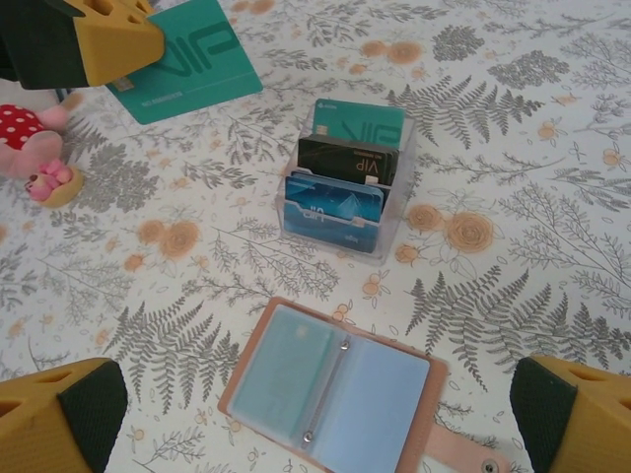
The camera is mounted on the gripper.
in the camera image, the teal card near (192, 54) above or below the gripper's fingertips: above
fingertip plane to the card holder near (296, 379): 0.157 metres
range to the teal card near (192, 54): 0.199 metres
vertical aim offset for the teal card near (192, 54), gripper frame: up 0.068 metres
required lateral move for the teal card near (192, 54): left
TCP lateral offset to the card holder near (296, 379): left 0.017 metres
